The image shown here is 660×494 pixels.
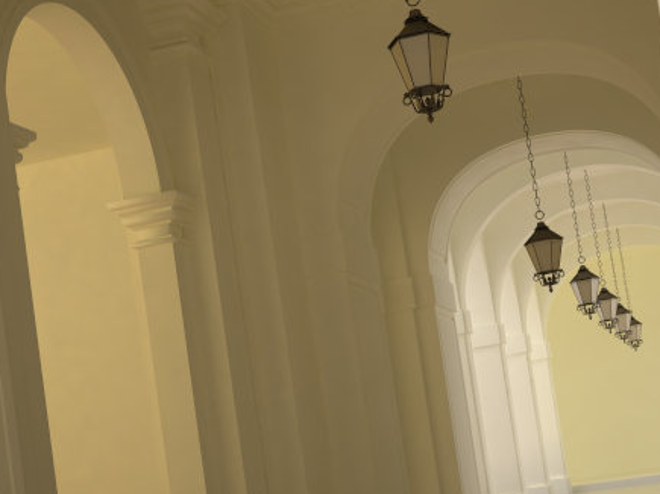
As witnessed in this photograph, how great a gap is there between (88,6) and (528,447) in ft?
68.9

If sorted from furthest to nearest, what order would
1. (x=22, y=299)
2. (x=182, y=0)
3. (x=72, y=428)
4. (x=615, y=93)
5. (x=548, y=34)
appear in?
(x=72, y=428), (x=615, y=93), (x=548, y=34), (x=182, y=0), (x=22, y=299)

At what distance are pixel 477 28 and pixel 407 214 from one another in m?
5.00

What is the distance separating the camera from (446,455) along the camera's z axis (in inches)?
710

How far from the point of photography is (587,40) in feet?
44.7

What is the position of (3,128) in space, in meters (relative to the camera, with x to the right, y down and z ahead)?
(-2.19, -0.79, 9.19)

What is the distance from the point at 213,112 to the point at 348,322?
257cm

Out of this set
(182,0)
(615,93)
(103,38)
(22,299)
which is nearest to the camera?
(22,299)

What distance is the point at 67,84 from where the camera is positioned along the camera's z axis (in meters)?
16.8

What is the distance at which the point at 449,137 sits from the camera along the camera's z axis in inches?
731

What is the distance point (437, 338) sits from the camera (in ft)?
59.9

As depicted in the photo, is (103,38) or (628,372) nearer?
(103,38)

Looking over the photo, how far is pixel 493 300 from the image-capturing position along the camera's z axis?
27253 mm

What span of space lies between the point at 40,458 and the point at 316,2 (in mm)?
7117

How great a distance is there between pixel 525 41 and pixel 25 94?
6.61 metres

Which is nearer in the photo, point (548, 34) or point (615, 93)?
point (548, 34)

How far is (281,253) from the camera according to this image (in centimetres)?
1348

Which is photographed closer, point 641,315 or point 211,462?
point 211,462

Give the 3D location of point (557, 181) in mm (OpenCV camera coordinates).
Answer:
(4583, -1311, 26782)

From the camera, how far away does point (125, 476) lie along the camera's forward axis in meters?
19.4

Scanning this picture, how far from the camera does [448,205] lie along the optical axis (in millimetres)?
19072

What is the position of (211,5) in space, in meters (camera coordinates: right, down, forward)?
(-1.14, -2.33, 13.27)

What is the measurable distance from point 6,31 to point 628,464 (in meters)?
31.8
